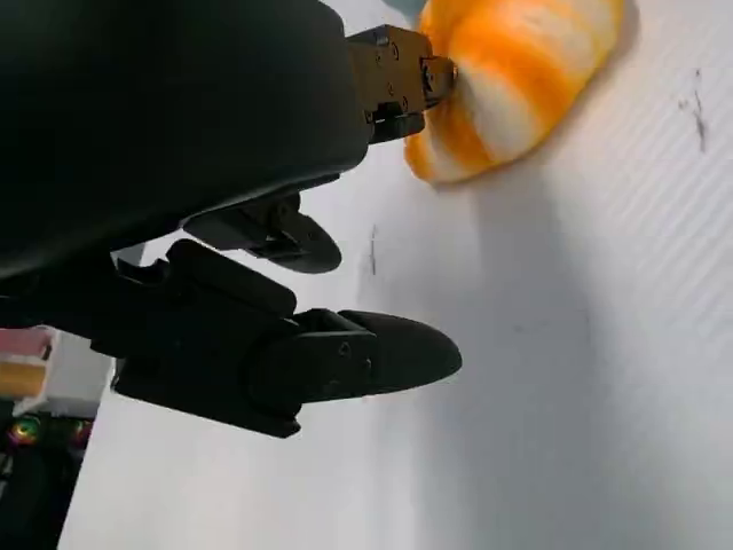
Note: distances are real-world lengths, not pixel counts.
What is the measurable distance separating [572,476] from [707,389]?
42 millimetres

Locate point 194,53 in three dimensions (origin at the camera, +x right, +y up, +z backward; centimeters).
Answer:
(-2.5, 3.1, -6.2)

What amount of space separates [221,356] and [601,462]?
104 millimetres

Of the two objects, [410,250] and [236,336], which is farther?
[410,250]

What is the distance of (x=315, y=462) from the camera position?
0.662 ft

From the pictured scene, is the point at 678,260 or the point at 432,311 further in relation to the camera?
the point at 432,311

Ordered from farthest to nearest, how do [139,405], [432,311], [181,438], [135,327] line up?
1. [139,405]
2. [181,438]
3. [432,311]
4. [135,327]

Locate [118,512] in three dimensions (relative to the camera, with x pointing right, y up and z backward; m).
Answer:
(-0.189, -0.176, -0.331)

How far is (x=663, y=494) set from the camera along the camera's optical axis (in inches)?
4.32

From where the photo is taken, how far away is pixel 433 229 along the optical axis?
0.670 ft

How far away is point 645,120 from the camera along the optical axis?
150mm

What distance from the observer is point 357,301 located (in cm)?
22.3

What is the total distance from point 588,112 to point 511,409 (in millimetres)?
113

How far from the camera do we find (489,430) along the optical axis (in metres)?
0.149

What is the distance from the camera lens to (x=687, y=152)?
0.137 metres

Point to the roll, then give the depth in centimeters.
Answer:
(515, 86), 15.6 centimeters

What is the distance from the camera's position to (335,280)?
243 millimetres
